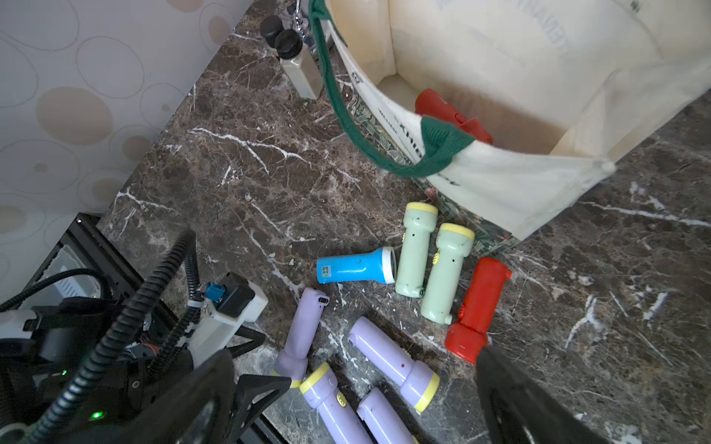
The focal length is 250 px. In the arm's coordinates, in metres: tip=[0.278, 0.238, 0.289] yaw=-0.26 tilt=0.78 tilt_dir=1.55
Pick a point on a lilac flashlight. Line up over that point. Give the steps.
Lilac flashlight: at (411, 373)
Spot straight below the gripper: (400, 317)
Offset right in the picture ≈ 0.012 m
Offset up in the picture ≈ -0.058 m
Picture right, in the arm's axes = (cos(yaw), sin(yaw)) = (cos(-0.26), sin(-0.26)) = (0.966, -0.257)
Picture up, in the arm's axes = (-sin(yaw), cos(yaw)) = (0.257, 0.966)
Move = offset right × picture right + offset up × picture up = 0.012 × (0.966, -0.257) + (-0.058) × (0.257, 0.966) = (-0.003, -0.059) m
Goal = tip + move = (0.278, 0.238) + (-0.003, -0.059) = (0.275, 0.179) m
Distance to move = √((-0.003)² + (-0.059)²) = 0.059 m
Lined up before moving (within 0.02 m)? 0.059 ≥ 0.02, so no
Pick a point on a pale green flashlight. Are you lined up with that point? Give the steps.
Pale green flashlight: at (455, 236)
Spot straight below the gripper: (400, 317)
Offset right in the picture ≈ 0.079 m
Offset up in the picture ≈ 0.097 m
Picture right, in the arm's axes = (cos(yaw), sin(yaw)) = (cos(-0.26), sin(-0.26)) = (0.966, -0.257)
Picture up, in the arm's axes = (-sin(yaw), cos(yaw)) = (0.257, 0.966)
Move = offset right × picture right + offset up × picture up = 0.079 × (0.966, -0.257) + 0.097 × (0.257, 0.966) = (0.101, 0.073) m
Goal = tip + move = (0.278, 0.238) + (0.101, 0.073) = (0.379, 0.311) m
Distance to move = √(0.101² + 0.073²) = 0.125 m
Lined up (within 0.02 m)? 0.125 ≥ 0.02, so no
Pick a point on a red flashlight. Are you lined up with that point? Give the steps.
Red flashlight: at (465, 341)
Spot straight below the gripper: (400, 317)
Offset right in the picture ≈ 0.078 m
Offset up in the picture ≈ -0.021 m
Picture right, in the arm's axes = (cos(yaw), sin(yaw)) = (cos(-0.26), sin(-0.26)) = (0.966, -0.257)
Picture up, in the arm's axes = (-sin(yaw), cos(yaw)) = (0.257, 0.966)
Move = offset right × picture right + offset up × picture up = 0.078 × (0.966, -0.257) + (-0.021) × (0.257, 0.966) = (0.070, -0.040) m
Goal = tip + move = (0.278, 0.238) + (0.070, -0.040) = (0.348, 0.198) m
Distance to move = √(0.070² + (-0.040)²) = 0.081 m
Lined up (within 0.02 m)? 0.081 ≥ 0.02, so no
